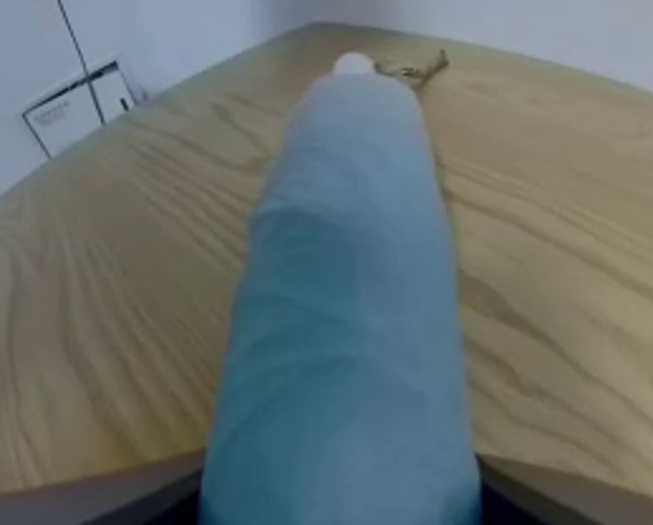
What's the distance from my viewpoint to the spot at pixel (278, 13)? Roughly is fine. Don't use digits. Fifty-three centimetres.
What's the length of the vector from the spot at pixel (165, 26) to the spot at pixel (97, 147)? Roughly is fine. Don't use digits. Sixty-eight centimetres.
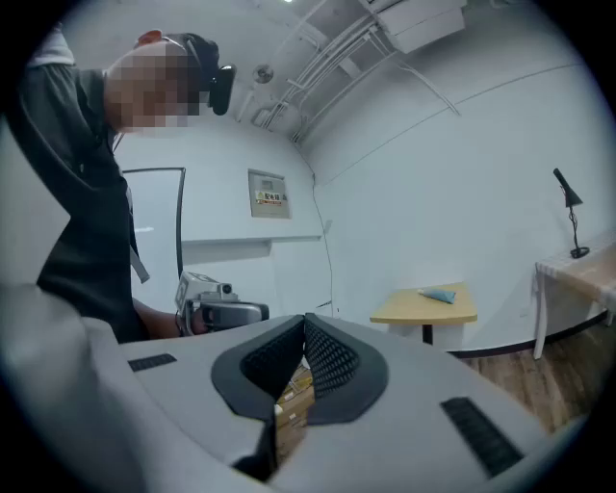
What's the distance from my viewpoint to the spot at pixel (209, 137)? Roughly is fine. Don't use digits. One hundred fourteen centimetres.
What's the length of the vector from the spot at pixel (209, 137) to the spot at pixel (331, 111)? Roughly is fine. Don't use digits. One hundred fifty-six centimetres.
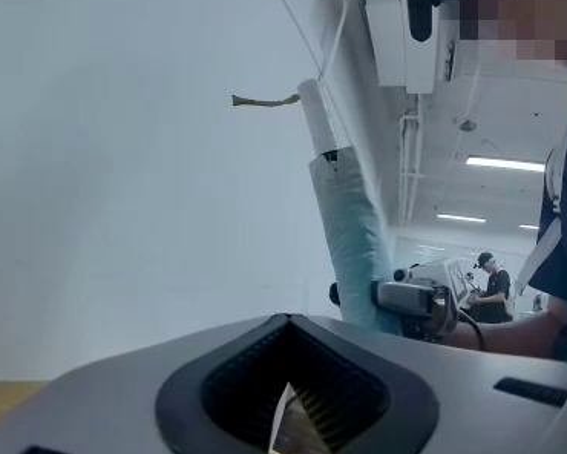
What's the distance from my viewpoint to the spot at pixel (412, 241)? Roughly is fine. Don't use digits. Five hundred ninety-nine centimetres.
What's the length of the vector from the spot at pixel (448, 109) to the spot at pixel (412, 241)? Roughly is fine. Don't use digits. Four hundred twelve centimetres.
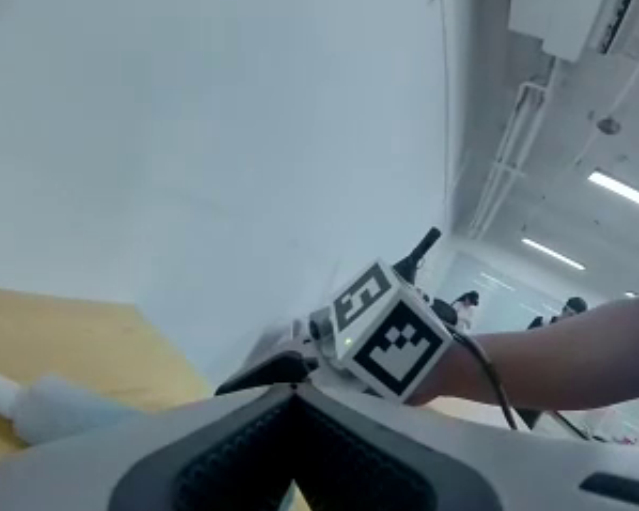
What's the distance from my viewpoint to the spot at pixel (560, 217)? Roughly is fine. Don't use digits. Four hundred eighty-seven centimetres.
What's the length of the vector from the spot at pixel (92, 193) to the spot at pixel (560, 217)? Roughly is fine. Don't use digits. Six hundred thirty-two centimetres.
